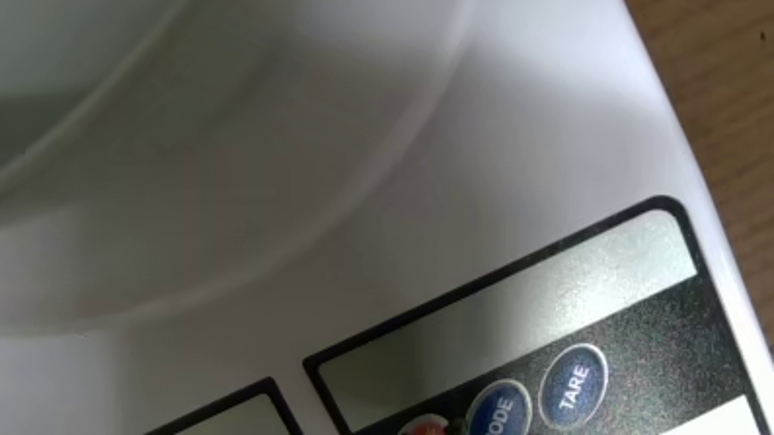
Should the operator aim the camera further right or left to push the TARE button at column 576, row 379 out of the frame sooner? left
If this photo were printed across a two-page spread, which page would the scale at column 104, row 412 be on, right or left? left
